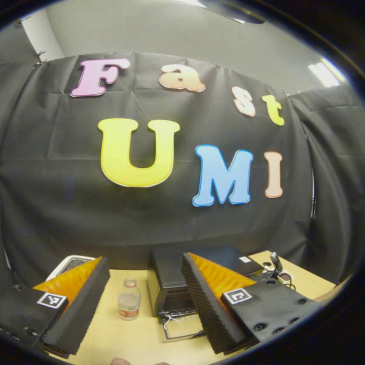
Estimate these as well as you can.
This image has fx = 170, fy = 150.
Operator: Along the viewing direction, how far away is the black electric oven near <180, 284>? No need to be exact.
Robot: 35 centimetres.
Operator: What's the straight distance from point <20, 163> over to the black electric oven near <180, 284>? No need to be exact.
Robot: 84 centimetres.
Operator: From this vantage point, how far off is point <27, 262>? No need to be exact.
Robot: 45 centimetres.
Operator: How far away does point <76, 261> sit from the point where this was shot? No need to be exact.
Robot: 40 centimetres.
